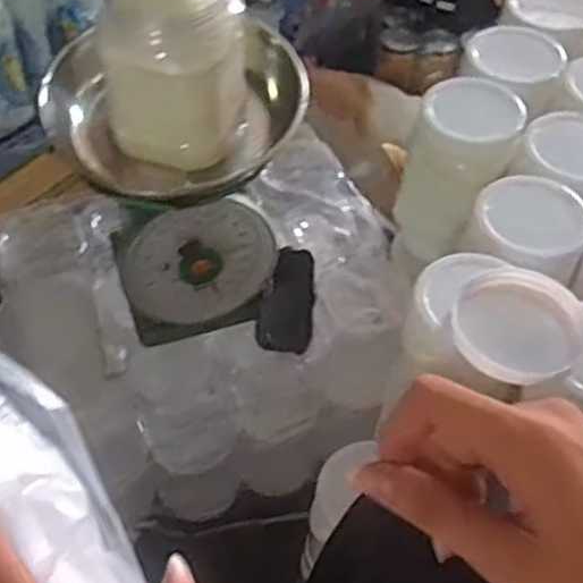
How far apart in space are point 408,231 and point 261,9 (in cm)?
65.7

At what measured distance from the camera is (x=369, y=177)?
1.198m

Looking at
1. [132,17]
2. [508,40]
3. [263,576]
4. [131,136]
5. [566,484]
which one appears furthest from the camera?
[508,40]

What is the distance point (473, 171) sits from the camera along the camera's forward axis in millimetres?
756

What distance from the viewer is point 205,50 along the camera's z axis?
1.828 feet

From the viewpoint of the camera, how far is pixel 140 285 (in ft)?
2.267

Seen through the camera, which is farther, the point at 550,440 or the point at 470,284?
the point at 470,284

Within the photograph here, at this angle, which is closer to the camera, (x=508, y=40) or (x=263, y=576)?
(x=263, y=576)

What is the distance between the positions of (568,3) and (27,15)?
56.8 centimetres

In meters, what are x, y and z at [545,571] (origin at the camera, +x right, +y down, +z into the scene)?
(0.095, 0.106, 0.306)

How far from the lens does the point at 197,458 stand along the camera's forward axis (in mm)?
815

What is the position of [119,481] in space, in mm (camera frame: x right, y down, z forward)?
(-192, 212, 878)

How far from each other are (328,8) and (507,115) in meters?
0.851

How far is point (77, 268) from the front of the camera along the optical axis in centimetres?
82.9

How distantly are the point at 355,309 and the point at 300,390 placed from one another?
12.3cm

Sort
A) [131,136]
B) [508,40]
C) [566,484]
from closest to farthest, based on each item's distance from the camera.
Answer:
1. [566,484]
2. [131,136]
3. [508,40]

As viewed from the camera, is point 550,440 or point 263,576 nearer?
point 550,440

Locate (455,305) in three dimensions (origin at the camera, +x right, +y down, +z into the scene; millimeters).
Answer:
(117, 11, 589)

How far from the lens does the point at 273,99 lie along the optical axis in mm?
647

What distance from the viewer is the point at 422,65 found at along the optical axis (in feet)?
4.068

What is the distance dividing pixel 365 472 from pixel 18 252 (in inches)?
22.85

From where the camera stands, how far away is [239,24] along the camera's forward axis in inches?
23.97

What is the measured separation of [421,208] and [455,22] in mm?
526
